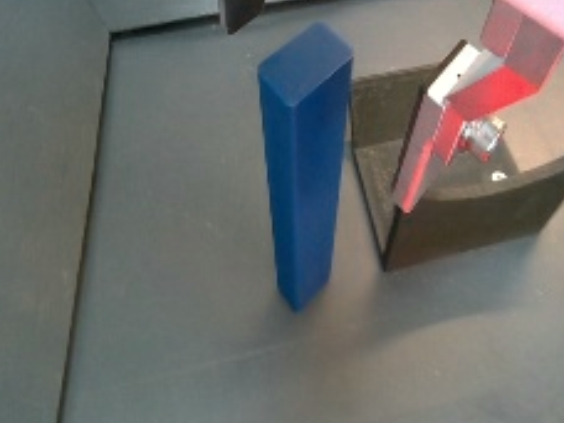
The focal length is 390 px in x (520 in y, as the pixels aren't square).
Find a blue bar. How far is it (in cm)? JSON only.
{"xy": [305, 85], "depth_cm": 13.8}
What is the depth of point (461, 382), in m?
0.233
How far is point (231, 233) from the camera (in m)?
0.283
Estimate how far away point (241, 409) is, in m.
0.230
